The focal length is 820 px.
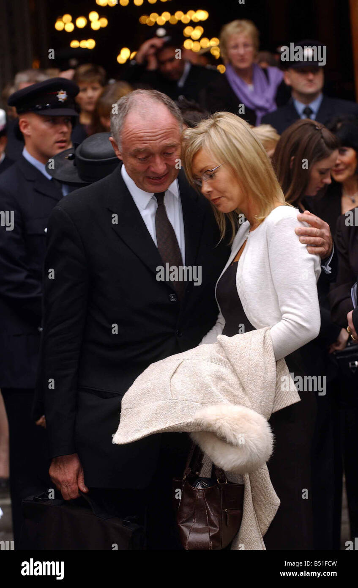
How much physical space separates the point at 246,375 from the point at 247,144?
843mm

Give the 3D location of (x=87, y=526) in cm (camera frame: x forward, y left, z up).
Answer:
(310, 35, -88)

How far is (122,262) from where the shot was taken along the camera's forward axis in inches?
124

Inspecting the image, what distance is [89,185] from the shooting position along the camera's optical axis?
3.46 meters

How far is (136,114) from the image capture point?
125 inches

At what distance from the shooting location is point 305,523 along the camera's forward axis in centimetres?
304

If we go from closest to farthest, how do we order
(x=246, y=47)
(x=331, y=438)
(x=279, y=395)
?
(x=279, y=395)
(x=331, y=438)
(x=246, y=47)

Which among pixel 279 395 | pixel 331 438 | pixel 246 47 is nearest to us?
pixel 279 395

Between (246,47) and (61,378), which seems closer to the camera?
(61,378)

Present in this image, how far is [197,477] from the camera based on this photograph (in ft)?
9.77

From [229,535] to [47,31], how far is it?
7.69 m

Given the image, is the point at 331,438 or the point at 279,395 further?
the point at 331,438

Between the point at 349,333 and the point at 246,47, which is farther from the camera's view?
the point at 246,47

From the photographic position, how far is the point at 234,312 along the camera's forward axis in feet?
10.1

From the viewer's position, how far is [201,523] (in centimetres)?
287

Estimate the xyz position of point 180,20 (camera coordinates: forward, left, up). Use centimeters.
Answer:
(1130, -2, 378)

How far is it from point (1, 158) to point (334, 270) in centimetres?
312

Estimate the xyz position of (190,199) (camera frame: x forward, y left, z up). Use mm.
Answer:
(3381, -47, 391)

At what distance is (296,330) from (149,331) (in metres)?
0.61

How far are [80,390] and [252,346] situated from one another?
782 millimetres

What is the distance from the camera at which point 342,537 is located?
4.84 m

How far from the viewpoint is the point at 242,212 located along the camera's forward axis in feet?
10.3

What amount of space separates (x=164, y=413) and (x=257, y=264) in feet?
2.09
